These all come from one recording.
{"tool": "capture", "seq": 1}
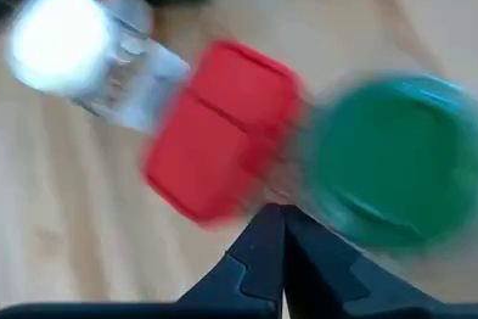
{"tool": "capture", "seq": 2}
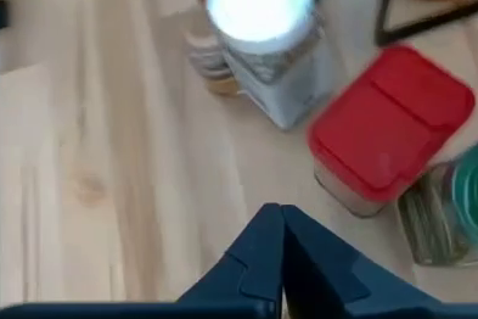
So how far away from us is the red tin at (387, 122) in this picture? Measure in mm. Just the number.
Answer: 165
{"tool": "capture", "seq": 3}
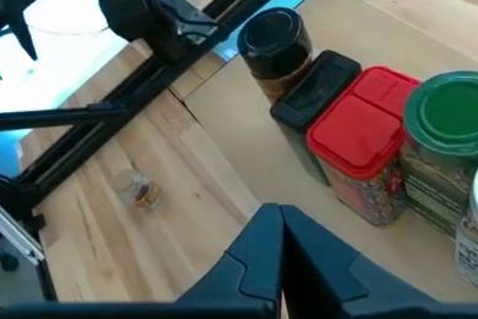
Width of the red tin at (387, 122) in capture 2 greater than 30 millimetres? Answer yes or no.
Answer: yes
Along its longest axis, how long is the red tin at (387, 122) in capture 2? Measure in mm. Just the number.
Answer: 64
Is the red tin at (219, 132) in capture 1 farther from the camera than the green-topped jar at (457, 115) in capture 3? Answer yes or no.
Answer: no
